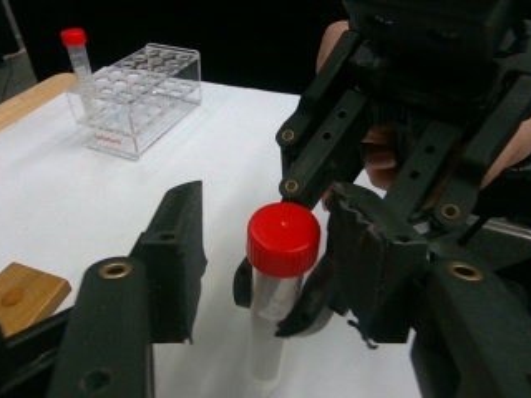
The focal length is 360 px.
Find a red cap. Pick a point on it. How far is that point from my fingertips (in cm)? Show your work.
Where the fingertips would meet: pixel (264, 223), depth ~ 11.4 cm
Red cap: pixel (284, 226), depth ~ 10.3 cm
Forward = object depth - fingertip depth = 10.3 - 11.4 = -1.1 cm
Right of the fingertips ~ 0.5 cm
Down from the fingertips ~ 0.0 cm
Distance = sqrt(forward**2 + right**2 + down**2) = sqrt((-1.1)**2 + 0.5**2 + 0.0**2) = 1.2 cm
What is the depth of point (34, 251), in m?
0.303
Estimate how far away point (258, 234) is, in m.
0.101
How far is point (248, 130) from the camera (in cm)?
45.5
